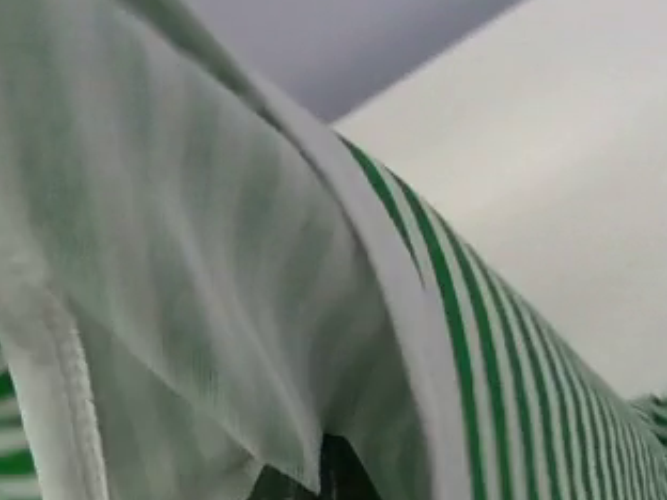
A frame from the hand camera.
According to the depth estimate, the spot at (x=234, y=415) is 5 inches from the camera.
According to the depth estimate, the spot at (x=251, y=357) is 5 inches from the camera.
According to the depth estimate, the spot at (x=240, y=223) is 5 inches from the camera.
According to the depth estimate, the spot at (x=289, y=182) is 5 inches from the camera.
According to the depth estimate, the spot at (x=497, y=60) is 24 inches from the camera.
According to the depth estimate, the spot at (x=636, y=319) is 17 inches from the camera.
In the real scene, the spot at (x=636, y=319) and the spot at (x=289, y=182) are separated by 13 inches, point to point.
